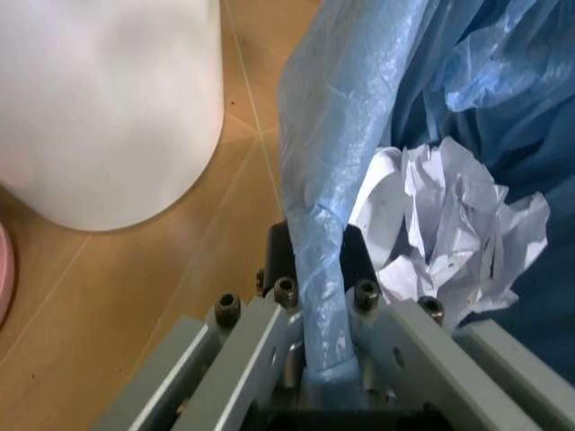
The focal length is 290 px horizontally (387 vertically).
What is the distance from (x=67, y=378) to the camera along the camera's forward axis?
1.117 feet

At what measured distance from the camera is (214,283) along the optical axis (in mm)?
397

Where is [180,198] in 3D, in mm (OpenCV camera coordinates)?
(-156, -19, 431)

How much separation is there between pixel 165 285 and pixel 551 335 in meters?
0.39

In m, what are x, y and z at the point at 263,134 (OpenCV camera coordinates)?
(-0.036, -0.103, 0.487)

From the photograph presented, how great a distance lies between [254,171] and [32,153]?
269 mm

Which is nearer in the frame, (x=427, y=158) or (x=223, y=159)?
(x=427, y=158)

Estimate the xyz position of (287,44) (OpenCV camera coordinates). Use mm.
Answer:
(6, -249, 558)

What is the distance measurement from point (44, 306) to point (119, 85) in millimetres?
259

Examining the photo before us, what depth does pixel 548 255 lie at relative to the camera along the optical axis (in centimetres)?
17.9

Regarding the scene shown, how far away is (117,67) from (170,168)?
13.8cm

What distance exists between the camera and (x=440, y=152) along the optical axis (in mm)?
185

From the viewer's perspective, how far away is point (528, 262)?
0.17 meters

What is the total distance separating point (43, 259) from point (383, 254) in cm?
42.9

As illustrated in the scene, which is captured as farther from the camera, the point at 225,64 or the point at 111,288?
the point at 225,64

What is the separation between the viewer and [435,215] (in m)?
0.19

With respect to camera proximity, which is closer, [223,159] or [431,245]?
[431,245]

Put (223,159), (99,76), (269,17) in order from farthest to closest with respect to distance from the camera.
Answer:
1. (269,17)
2. (223,159)
3. (99,76)

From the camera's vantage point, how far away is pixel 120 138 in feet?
0.95

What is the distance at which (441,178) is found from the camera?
183 mm

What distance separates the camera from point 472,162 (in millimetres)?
180

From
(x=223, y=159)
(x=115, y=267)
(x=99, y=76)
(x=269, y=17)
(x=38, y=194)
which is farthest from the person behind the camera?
(x=269, y=17)

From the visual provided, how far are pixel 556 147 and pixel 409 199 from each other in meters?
0.08
